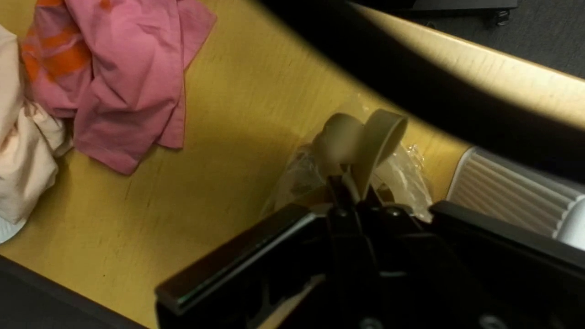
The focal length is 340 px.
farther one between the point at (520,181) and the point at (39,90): The point at (39,90).
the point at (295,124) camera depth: 367 mm.
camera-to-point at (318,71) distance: 354 mm.
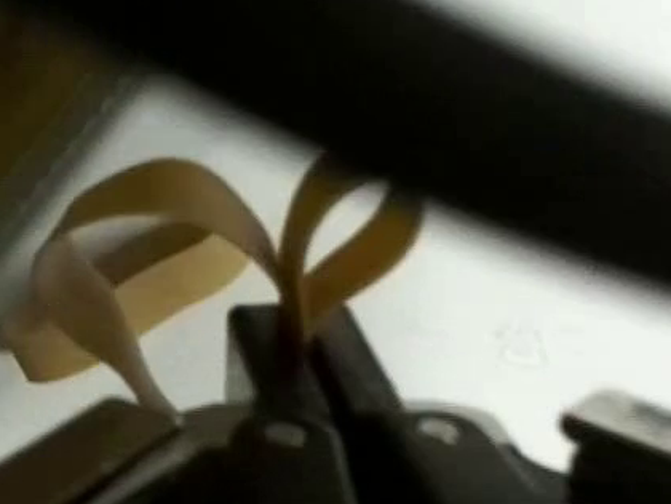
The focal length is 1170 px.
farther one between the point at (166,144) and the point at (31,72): The point at (31,72).
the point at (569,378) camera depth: 281 mm.
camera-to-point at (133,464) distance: 119 mm.
